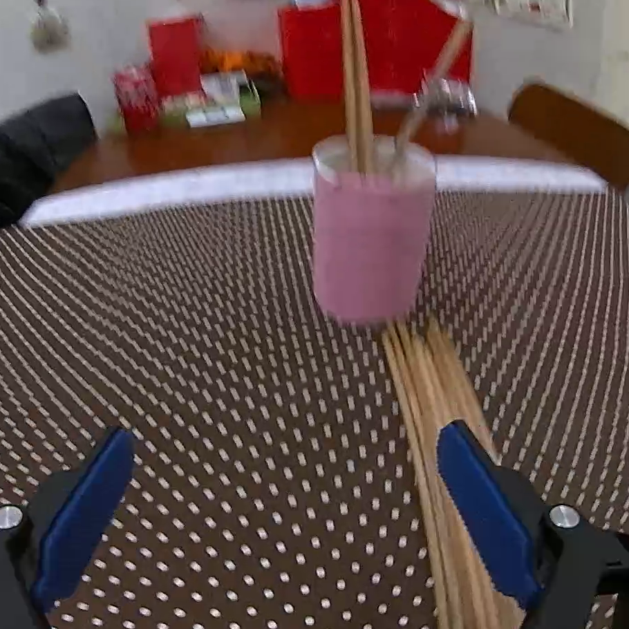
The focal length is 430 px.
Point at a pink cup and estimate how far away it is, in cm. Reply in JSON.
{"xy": [370, 220], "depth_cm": 24.8}
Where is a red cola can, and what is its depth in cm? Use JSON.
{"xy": [135, 90], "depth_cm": 61.9}
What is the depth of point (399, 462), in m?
0.22
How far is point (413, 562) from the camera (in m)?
0.18
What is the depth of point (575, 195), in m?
0.46
